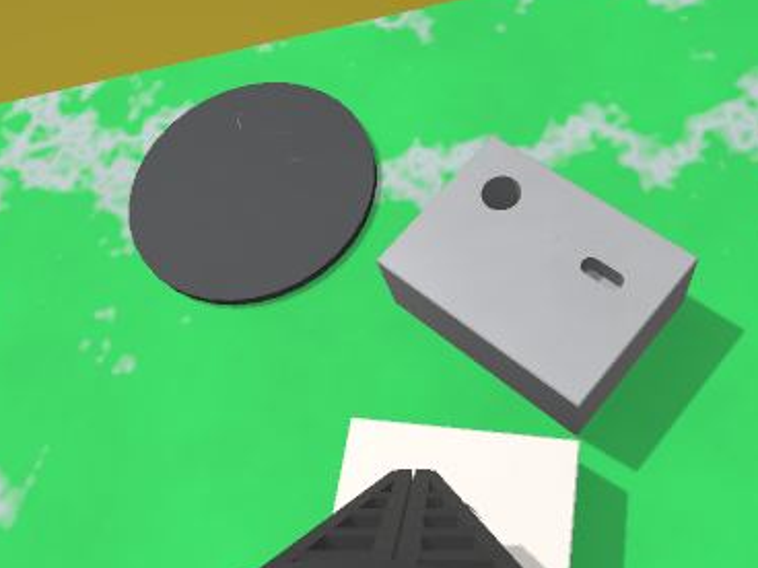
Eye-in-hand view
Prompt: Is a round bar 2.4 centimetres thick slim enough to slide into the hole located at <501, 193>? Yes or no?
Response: no

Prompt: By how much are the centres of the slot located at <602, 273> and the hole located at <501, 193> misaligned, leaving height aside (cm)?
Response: 4.1 centimetres

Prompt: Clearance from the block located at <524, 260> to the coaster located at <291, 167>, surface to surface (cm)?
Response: 2.7 centimetres

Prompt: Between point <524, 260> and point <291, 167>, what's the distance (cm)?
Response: 10.6 centimetres

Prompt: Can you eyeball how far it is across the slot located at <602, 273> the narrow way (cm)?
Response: 0.6 centimetres

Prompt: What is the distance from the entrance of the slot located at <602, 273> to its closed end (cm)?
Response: 0.8 centimetres

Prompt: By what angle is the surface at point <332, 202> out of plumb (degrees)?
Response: 90°

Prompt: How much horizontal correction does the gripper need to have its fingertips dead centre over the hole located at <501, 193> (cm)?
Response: 9.6 centimetres

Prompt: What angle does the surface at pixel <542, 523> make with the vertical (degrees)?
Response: 90°

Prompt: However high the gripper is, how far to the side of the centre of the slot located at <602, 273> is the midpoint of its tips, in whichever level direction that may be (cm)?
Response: 8.1 centimetres

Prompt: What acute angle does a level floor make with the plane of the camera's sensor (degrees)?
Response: 30°

